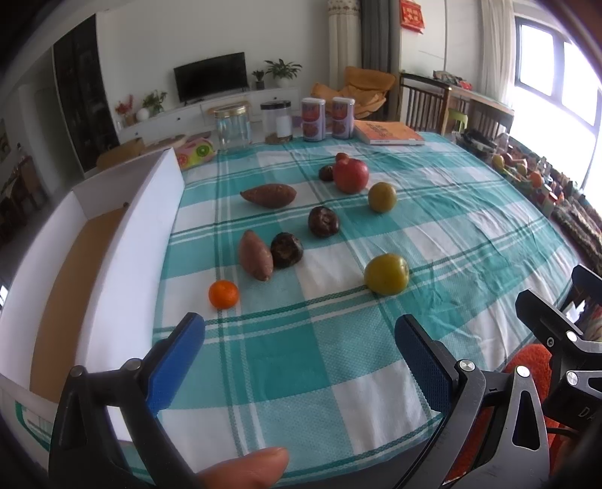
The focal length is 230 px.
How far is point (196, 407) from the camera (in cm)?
17.1
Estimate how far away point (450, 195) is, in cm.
40.3
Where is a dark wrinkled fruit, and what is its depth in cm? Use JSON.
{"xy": [287, 248], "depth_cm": 28.4}
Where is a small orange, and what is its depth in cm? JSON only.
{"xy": [224, 296], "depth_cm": 24.2}
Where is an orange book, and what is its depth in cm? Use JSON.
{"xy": [373, 133], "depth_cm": 58.2}
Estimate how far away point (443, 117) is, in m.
1.504
